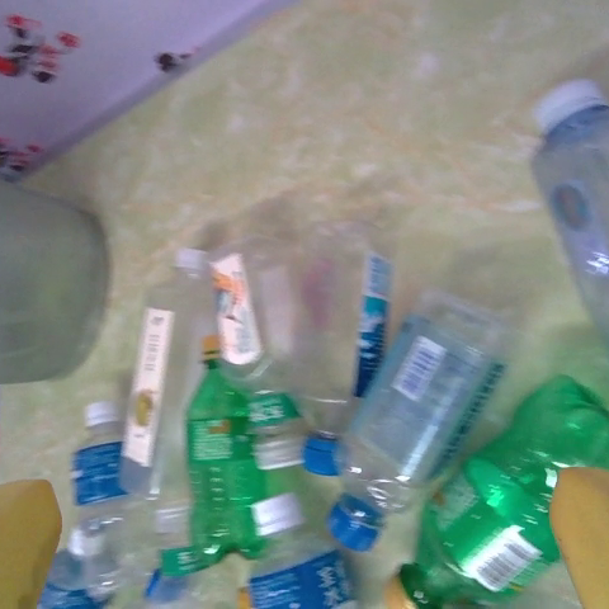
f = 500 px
Getting the fingertips onto the white barcode label at (503, 560) requires moving 3.8 inches right, 5.2 inches down and 3.5 inches forward.
Getting the fingertips onto the white cap at (570, 104) requires moving 5.5 inches right, 2.4 inches up and 8.0 inches forward.
